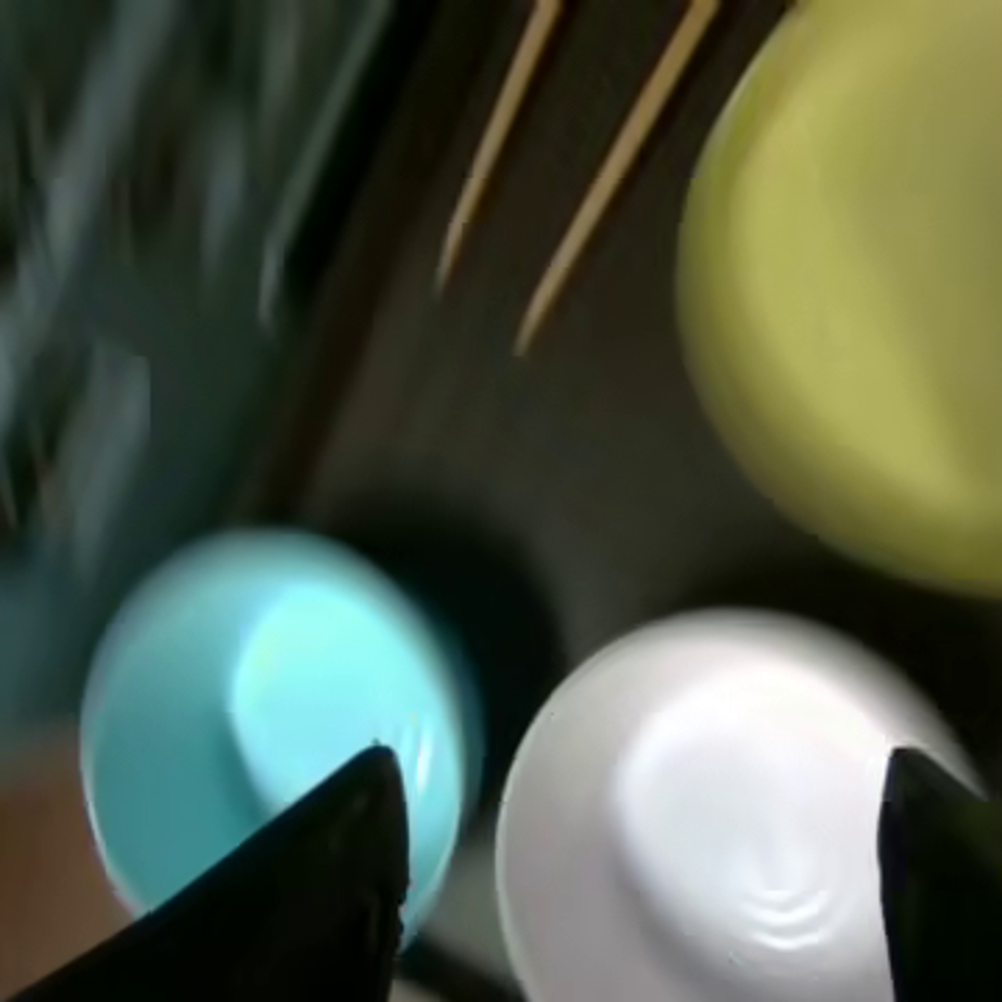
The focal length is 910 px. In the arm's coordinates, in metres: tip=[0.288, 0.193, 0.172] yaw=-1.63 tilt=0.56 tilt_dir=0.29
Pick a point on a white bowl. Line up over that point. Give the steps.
White bowl: pixel (725, 808)
Spot straight below the gripper: (759, 668)
Gap right in the picture ≈ -0.011 m
Gap up in the picture ≈ -0.042 m
Picture right, in the arm's axes = (cos(yaw), sin(yaw)) = (cos(-1.63), sin(-1.63)) = (-0.059, -0.998)
Picture up, in the arm's axes = (-sin(yaw), cos(yaw)) = (0.998, -0.059)
Move = gap right × picture right + gap up × picture up = -0.011 × (-0.059, -0.998) + (-0.042) × (0.998, -0.059) = (-0.041, 0.013) m
New position = tip + move = (0.288, 0.193) + (-0.041, 0.013) = (0.247, 0.206) m
Distance to move = √((-0.041)² + 0.013²) = 0.043 m
Lined up before the move (within 0.02 m)? 0.043 ≥ 0.02, so no
